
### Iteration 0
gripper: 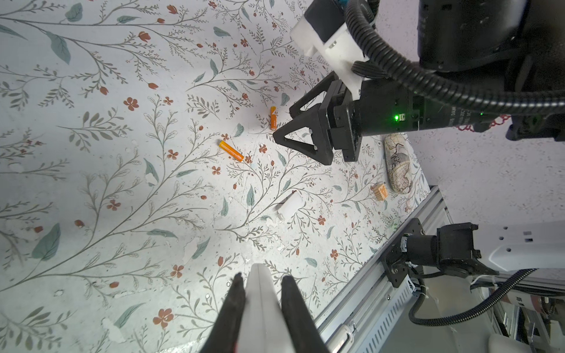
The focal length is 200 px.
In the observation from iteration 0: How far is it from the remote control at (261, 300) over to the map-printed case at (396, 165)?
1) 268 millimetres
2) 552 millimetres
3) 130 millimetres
2
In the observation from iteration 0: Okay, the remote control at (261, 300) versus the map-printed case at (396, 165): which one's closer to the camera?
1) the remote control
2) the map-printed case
1

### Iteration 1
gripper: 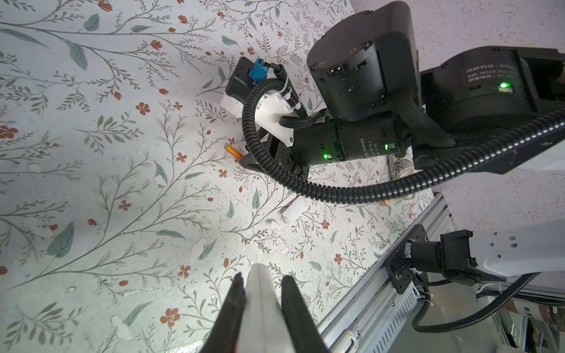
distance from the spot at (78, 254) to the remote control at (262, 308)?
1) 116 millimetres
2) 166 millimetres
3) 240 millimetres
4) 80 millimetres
3
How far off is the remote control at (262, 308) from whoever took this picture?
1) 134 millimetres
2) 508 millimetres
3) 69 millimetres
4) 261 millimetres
3

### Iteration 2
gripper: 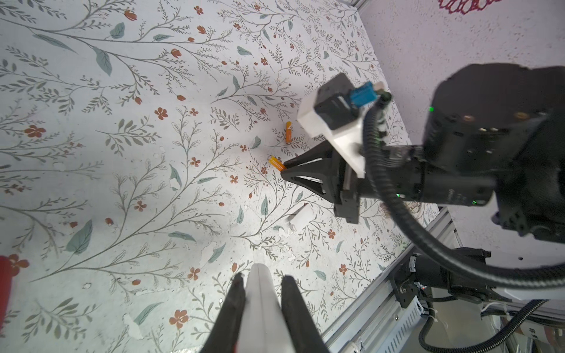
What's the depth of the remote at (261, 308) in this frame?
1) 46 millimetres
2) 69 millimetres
2
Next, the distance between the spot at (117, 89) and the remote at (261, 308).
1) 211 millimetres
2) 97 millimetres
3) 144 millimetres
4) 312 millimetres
4
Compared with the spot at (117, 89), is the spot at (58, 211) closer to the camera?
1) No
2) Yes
2
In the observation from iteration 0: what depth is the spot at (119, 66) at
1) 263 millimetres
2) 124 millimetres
1
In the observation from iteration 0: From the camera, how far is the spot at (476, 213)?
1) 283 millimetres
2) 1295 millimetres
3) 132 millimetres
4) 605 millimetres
4
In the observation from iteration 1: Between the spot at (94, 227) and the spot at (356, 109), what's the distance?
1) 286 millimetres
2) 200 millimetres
1
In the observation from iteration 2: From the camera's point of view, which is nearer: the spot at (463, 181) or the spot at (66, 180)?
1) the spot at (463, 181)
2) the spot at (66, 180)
1
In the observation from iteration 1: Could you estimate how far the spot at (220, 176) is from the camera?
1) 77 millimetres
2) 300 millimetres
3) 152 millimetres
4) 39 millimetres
2
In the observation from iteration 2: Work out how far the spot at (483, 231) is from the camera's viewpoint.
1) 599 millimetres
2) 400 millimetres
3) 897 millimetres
1
